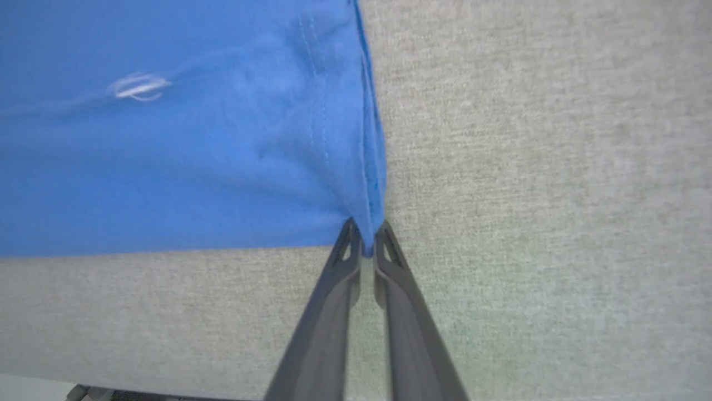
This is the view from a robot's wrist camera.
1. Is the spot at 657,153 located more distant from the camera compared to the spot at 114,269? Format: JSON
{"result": false}
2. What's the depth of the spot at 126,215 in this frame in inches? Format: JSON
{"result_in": 4.6}
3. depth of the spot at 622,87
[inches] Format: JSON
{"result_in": 3.3}
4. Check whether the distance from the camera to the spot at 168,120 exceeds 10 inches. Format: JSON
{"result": false}
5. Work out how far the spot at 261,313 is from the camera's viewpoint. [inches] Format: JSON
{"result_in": 4.4}
